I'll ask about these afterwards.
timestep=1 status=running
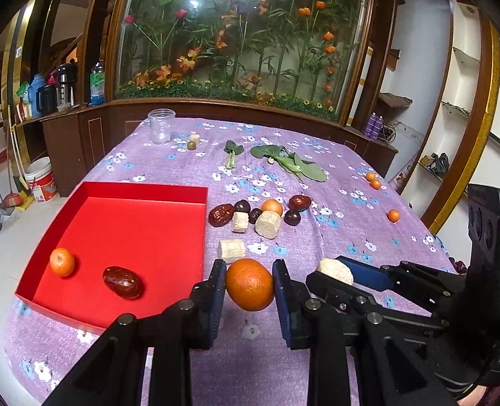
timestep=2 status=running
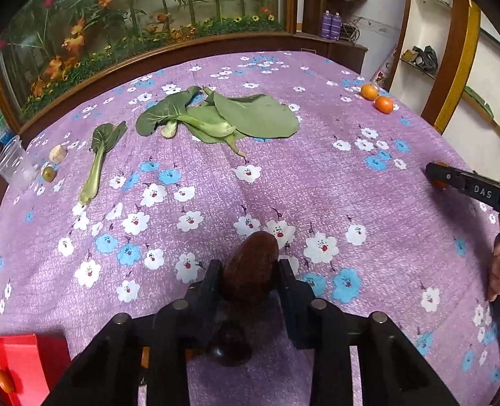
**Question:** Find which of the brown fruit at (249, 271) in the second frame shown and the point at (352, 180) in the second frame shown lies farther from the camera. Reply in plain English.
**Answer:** The point at (352, 180) in the second frame shown is further away.

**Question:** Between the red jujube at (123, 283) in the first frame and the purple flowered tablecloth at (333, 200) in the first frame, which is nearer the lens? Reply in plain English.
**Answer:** Pretty sure it's the red jujube.

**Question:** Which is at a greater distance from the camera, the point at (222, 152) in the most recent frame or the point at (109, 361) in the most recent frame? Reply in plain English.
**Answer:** The point at (222, 152) in the most recent frame is the more distant one.

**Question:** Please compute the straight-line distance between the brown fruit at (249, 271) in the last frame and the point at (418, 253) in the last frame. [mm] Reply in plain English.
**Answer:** Estimated: 149 mm.

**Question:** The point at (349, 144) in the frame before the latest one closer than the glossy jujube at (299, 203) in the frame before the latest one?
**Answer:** no

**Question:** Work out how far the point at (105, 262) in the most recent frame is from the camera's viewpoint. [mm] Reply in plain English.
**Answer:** The depth is 130 mm.

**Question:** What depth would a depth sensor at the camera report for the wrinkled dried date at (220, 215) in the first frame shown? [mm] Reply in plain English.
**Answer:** About 293 mm from the camera.

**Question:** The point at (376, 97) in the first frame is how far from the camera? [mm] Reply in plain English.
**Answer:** Close to 1319 mm.

